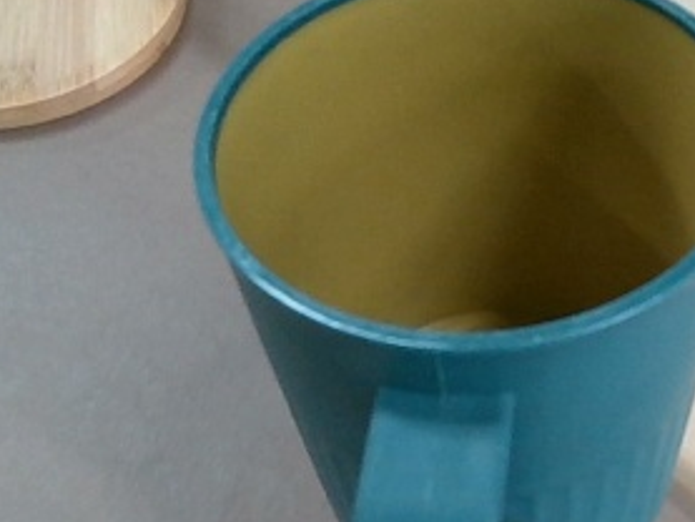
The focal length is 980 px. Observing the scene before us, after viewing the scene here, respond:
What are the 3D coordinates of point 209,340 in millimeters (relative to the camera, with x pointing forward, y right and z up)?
(323, -43, -25)

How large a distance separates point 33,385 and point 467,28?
203 millimetres

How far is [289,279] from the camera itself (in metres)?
0.173

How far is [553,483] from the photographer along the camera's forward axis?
0.143 m

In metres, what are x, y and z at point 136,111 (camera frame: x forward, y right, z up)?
(0.383, -0.077, 0.056)

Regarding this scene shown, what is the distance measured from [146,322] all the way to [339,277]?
0.502 feet

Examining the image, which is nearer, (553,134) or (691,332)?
(691,332)

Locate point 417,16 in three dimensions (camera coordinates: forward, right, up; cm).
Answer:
(17.1, 1.3, 4.3)

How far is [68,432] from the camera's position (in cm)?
30.9

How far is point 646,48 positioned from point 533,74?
0.024 m

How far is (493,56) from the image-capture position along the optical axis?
0.580ft

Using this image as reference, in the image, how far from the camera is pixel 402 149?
0.186 metres

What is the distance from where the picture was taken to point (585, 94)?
17.5 cm

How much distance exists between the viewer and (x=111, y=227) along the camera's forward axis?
13.89 inches

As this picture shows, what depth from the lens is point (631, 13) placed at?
0.521ft

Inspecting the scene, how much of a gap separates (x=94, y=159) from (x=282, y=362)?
24.5 cm

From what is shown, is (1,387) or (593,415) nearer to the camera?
(593,415)

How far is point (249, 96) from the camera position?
155 mm

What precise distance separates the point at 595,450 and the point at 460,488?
33 mm

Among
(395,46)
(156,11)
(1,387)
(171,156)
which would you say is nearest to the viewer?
(395,46)

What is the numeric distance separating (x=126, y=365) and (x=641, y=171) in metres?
0.197

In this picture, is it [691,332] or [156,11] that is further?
[156,11]

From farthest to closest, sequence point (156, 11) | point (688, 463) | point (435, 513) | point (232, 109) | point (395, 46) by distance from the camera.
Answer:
1. point (156, 11)
2. point (688, 463)
3. point (395, 46)
4. point (232, 109)
5. point (435, 513)
